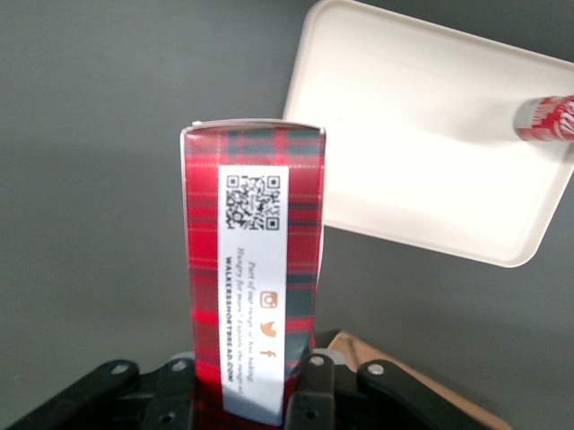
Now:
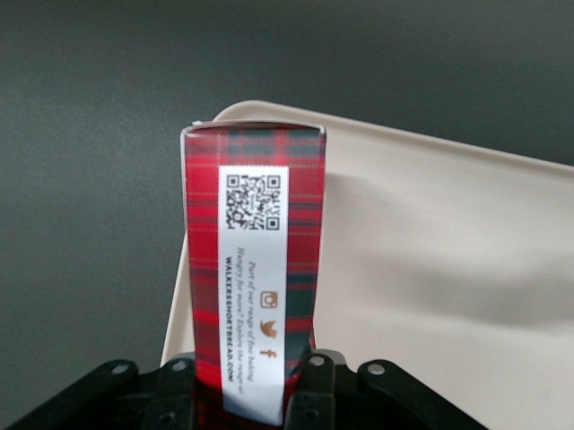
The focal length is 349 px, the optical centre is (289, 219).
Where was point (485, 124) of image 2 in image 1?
[475, 19]
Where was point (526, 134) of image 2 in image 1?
[497, 27]
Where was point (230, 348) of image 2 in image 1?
moved
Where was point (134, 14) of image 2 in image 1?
out of view
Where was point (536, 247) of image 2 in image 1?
[492, 98]
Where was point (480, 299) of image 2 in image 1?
[456, 127]
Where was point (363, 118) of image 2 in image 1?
[403, 12]
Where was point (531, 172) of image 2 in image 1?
[496, 51]
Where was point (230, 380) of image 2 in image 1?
moved
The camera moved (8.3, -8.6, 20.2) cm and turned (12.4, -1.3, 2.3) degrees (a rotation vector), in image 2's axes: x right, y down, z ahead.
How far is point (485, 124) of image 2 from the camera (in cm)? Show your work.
Same point in image 1: (475, 19)
Lens distortion: small
Without the rotation = (475, 19) rotated by (-12.4, 1.3, -2.3) degrees = (461, 101)
Disparity in x = 461 − 485 = -24 px
Pixels from centre = 461 − 289 = 172 px
Depth = (focal length × move right − pixels from centre × move ahead) / disparity = (349 × 8.3 − 172 × 20.2) / (-24) = (2896.7 − 3474.4) / (-24) = -577.7 / (-24) = 24.1 cm
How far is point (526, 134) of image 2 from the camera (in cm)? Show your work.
Same point in image 1: (497, 27)
Lens distortion: small
Without the rotation = (497, 27) rotated by (-12.4, 1.3, -2.3) degrees = (483, 107)
Disparity in x = 483 − 526 = -43 px
Pixels from centre = 483 − 289 = 194 px
Depth = (focal length × move right − pixels from centre × move ahead) / disparity = (349 × 8.3 − 194 × 20.2) / (-43) = (2896.7 − 3918.8) / (-43) = -1022.1 / (-43) = 23.8 cm
